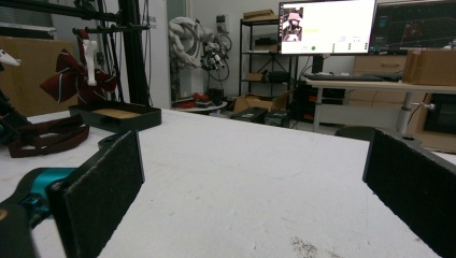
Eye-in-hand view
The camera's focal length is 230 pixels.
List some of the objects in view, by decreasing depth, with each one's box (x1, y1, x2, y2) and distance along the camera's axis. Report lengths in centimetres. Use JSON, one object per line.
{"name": "cardboard box", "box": [246, 73, 263, 82], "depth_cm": 315.7}
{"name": "black metal shelf", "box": [239, 18, 299, 96], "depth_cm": 304.2}
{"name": "cardboard box", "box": [254, 44, 277, 53], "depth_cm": 301.0}
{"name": "cardboard box", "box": [233, 90, 294, 114], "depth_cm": 275.0}
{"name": "cardboard box", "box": [243, 9, 274, 18], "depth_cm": 271.8}
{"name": "white desk", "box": [307, 80, 456, 133], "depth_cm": 175.3}
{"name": "computer monitor", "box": [279, 0, 376, 55], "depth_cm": 154.5}
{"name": "computer monitor", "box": [370, 0, 456, 55], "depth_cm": 148.3}
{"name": "black keyboard", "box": [304, 74, 384, 82], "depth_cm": 148.2}
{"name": "black keyboard", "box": [361, 73, 403, 82], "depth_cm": 143.5}
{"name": "cardboard box", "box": [0, 37, 77, 116], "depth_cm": 137.8}
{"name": "cardboard box", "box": [402, 49, 456, 86], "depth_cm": 117.9}
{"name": "dark red bow tie", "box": [40, 49, 117, 104], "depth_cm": 50.8}
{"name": "black tray", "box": [69, 101, 161, 132], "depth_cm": 41.7}
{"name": "white desk", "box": [0, 110, 437, 258], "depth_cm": 25.2}

